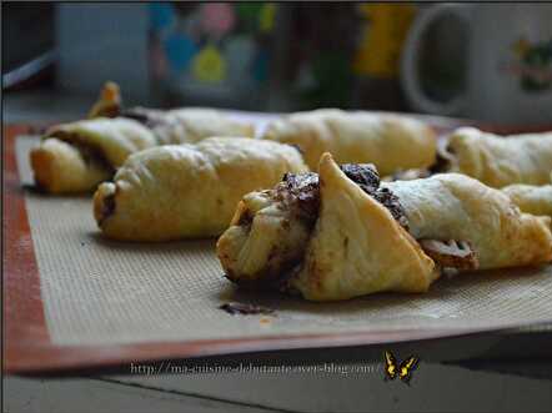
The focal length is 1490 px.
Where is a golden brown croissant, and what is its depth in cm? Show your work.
Pixel: (372, 232)
Edges: (217, 242), (547, 225)
Apparent size = √((547 - 217)² + (242 - 225)²) = 330 px
Physical size ≈ 9.5 cm
Depth = focal length × physical size / apparent size = 1490 × 9.5 / 330 = 42.9 cm
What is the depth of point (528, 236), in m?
0.468
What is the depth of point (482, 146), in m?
0.540
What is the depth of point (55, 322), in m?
0.395
